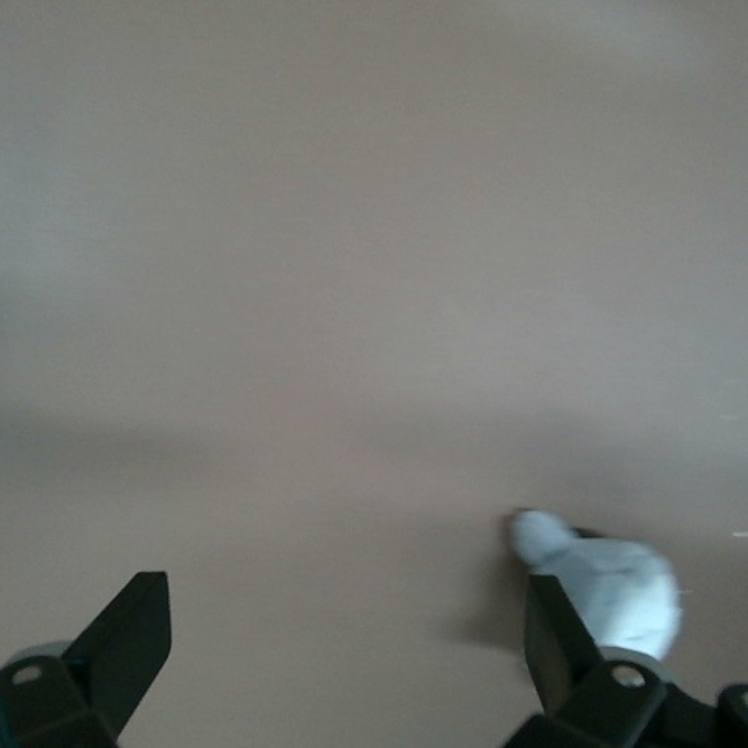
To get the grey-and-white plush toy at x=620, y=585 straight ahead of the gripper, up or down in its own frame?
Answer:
down
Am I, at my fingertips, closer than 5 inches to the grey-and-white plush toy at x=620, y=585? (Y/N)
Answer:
N
